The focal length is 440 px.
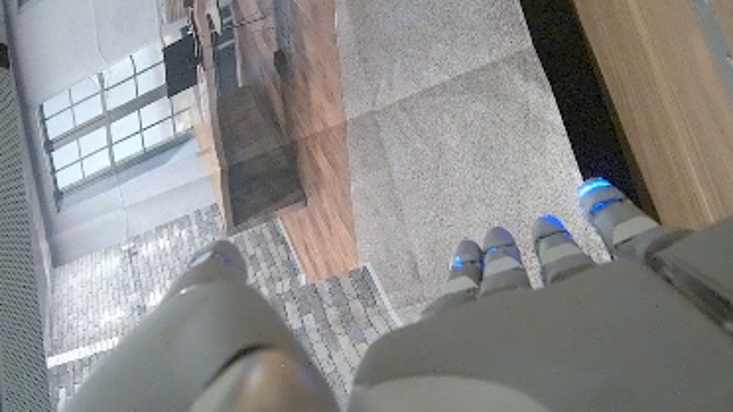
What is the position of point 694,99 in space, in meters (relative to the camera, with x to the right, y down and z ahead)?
(0.223, -0.067, 0.284)

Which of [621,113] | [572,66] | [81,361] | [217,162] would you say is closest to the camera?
[621,113]

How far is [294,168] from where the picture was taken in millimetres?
562

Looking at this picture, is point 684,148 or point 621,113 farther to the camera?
point 621,113

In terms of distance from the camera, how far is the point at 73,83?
2.326 ft

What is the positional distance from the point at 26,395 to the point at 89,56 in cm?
99.3

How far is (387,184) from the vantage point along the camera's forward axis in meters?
0.52

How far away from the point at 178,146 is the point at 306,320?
11.62 inches

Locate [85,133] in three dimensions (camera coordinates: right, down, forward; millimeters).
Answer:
(-434, -106, 690)

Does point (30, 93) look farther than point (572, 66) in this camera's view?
Yes

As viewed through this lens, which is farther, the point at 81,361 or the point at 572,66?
the point at 81,361

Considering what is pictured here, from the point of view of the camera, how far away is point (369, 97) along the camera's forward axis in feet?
1.75

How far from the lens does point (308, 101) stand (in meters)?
0.56

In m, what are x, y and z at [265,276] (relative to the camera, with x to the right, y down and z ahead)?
(-0.127, 0.081, 0.565)

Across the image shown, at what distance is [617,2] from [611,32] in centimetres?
4.0

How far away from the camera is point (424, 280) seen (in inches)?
19.45

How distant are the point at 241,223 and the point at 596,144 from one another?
44.2cm

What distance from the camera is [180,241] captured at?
24.14 inches

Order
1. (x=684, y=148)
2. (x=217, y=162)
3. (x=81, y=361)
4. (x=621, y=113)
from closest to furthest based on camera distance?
(x=684, y=148), (x=621, y=113), (x=217, y=162), (x=81, y=361)

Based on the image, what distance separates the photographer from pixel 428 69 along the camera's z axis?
511 millimetres

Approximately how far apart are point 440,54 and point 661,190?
0.27 metres

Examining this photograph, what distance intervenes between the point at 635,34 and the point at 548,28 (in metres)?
0.16

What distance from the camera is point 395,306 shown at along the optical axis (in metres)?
0.50
